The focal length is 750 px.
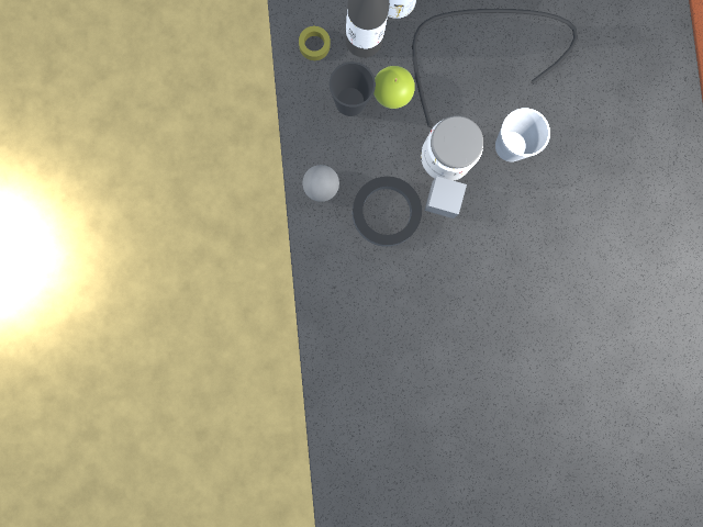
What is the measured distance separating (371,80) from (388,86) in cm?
3.4

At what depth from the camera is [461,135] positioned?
1098 mm

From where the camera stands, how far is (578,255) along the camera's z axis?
1196 millimetres

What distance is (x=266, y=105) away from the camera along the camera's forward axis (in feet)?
7.047

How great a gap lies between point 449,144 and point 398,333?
0.303 m

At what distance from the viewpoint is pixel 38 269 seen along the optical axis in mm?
2090

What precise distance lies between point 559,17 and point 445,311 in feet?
1.683

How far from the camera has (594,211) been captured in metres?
1.202

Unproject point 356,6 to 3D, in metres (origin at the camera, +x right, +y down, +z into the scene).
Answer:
(0.007, -0.361, 1.051)

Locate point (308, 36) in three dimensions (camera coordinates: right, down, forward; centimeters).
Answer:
(-6.9, -36.3, 120.2)

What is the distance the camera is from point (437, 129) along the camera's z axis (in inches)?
43.19

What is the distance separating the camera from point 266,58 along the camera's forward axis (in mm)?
2159

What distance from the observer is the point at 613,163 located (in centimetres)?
120.9

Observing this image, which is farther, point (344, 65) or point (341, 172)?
point (341, 172)

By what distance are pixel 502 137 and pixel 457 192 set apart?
0.105 meters

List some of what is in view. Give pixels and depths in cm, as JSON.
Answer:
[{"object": "block", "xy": [445, 197], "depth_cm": 114.7}, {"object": "ball", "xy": [321, 182], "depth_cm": 113.3}, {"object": "cup", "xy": [522, 135], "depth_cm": 120.0}]
